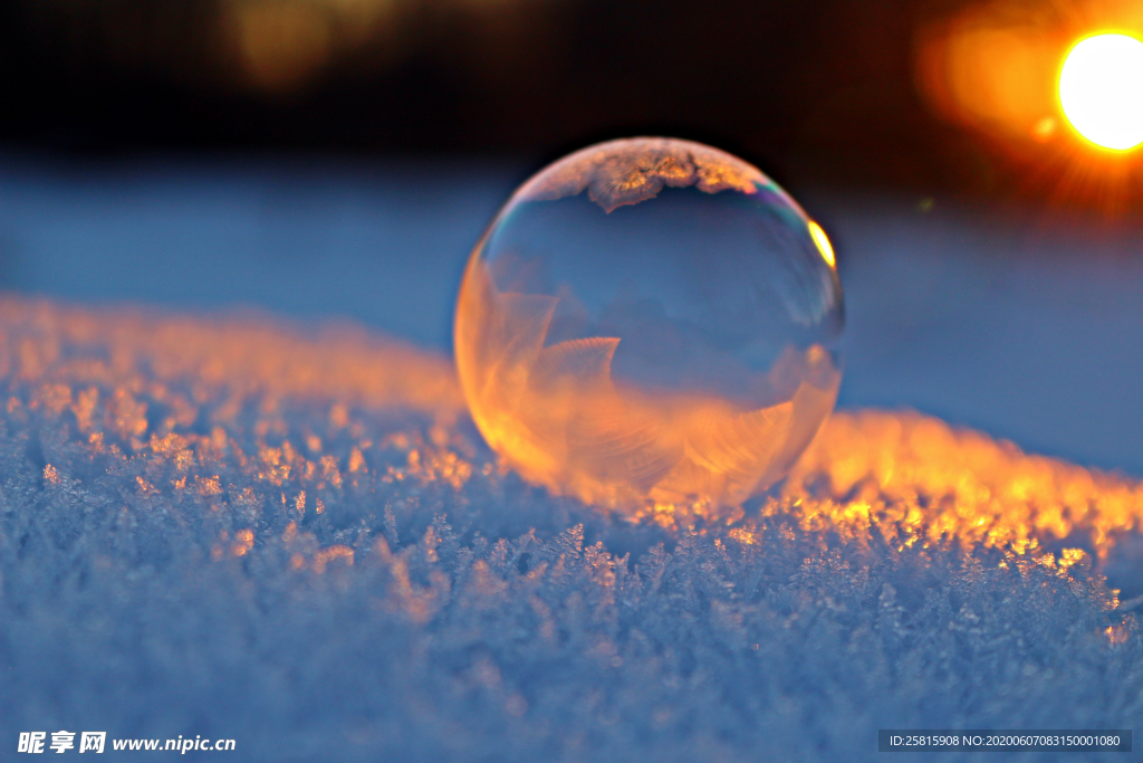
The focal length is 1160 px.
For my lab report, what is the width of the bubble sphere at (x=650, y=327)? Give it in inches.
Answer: 1.8 in
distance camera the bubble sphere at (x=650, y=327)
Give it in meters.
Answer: 0.132 m
